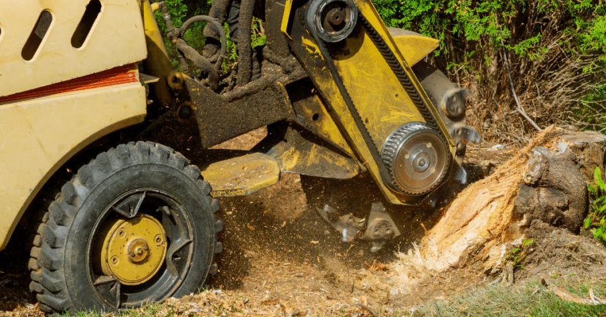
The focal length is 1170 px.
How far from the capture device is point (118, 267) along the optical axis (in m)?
5.99

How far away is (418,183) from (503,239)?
29.6 inches

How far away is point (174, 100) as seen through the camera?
678cm

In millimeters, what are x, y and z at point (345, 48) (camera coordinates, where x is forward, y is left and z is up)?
(7119, -260, 669)

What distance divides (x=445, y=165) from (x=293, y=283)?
51.1 inches

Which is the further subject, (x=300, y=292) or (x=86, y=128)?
(x=300, y=292)

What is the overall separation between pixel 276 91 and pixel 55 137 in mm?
1962

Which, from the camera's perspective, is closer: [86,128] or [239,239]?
[86,128]

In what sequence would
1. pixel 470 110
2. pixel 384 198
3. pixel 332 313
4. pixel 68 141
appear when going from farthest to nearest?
pixel 470 110 → pixel 384 198 → pixel 332 313 → pixel 68 141

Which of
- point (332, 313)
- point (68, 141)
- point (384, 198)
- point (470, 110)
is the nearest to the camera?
point (68, 141)

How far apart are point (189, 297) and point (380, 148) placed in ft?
5.83

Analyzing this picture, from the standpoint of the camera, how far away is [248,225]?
359 inches

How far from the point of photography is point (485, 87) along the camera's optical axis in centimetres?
1291

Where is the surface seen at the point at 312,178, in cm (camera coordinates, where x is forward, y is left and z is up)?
(854, -7, -15)

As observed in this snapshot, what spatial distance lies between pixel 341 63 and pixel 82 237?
7.21 ft

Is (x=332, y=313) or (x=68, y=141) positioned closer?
(x=68, y=141)

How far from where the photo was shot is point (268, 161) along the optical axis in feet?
24.2

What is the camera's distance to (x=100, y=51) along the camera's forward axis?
5.62 meters

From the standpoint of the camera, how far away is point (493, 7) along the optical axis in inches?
455

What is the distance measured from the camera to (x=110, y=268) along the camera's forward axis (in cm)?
592

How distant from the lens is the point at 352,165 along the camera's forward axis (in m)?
7.69

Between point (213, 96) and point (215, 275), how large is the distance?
131cm

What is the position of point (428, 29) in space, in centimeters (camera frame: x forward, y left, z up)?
(1195, -128, 132)
